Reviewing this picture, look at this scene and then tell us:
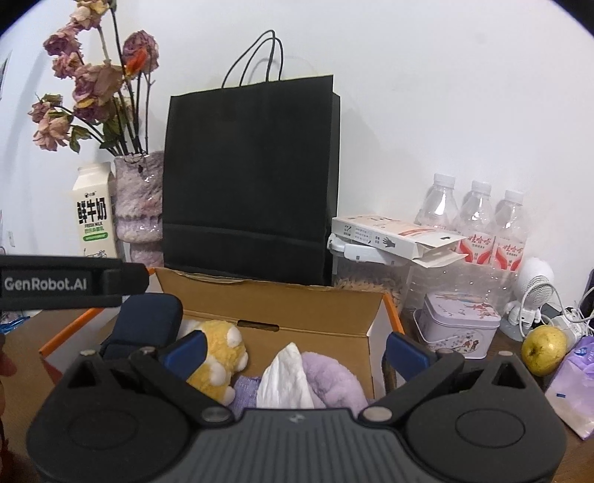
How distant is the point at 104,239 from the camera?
398mm

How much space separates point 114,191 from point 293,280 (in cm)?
34.1

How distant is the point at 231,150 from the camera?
32.8 cm

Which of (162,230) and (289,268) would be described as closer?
(289,268)

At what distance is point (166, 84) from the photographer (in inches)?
16.36

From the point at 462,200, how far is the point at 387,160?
0.439 feet

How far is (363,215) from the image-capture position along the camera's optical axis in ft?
1.387

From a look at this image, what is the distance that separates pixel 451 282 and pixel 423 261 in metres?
0.134

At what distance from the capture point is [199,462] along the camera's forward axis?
3.9cm

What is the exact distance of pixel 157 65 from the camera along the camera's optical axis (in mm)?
271

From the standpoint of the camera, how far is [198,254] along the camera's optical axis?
0.388 m

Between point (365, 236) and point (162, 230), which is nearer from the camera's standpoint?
point (365, 236)

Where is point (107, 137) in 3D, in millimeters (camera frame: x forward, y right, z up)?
(358, -334, 229)

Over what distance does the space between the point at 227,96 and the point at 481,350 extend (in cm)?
48.3

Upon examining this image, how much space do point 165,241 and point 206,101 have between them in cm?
22.0

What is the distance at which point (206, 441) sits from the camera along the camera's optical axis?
0.150ft

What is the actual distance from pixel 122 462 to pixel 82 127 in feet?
1.846

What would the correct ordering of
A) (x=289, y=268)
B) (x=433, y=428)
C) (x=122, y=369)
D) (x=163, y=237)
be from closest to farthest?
(x=433, y=428) → (x=122, y=369) → (x=289, y=268) → (x=163, y=237)

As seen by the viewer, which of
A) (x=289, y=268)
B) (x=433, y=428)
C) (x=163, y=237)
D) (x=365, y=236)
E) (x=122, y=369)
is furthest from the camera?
(x=163, y=237)

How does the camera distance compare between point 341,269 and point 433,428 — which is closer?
point 433,428

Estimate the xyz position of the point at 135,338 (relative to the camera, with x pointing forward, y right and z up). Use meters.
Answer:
(0.220, -0.152, -0.066)

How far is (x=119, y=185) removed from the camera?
1.215 ft

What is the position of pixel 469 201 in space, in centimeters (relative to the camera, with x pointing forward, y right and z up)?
(35.3, 26.2, 10.1)
